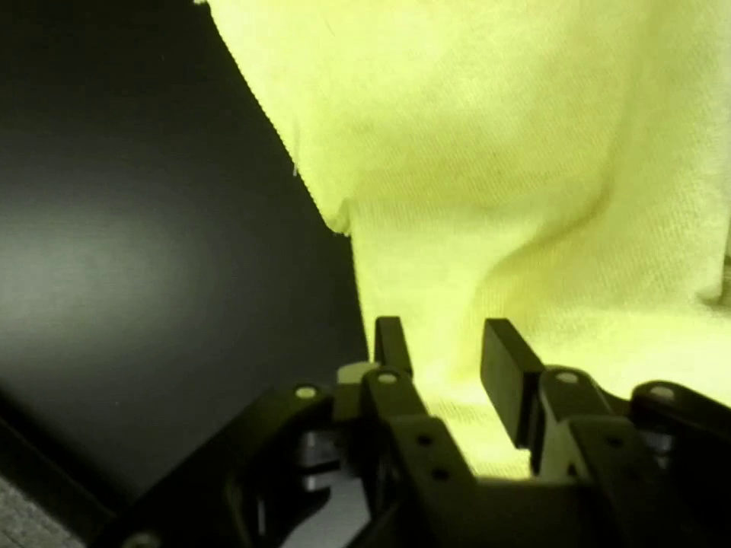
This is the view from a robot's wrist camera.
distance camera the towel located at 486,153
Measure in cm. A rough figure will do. It's 23 centimeters away.
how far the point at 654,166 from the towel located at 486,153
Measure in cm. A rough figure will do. Just about 6 centimeters.
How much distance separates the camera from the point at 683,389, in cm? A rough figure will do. Around 12 centimeters.
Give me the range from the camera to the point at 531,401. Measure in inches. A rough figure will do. Its depth is about 5 inches.
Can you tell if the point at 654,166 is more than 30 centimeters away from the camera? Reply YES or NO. NO
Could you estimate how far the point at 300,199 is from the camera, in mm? It's 265 millimeters away.
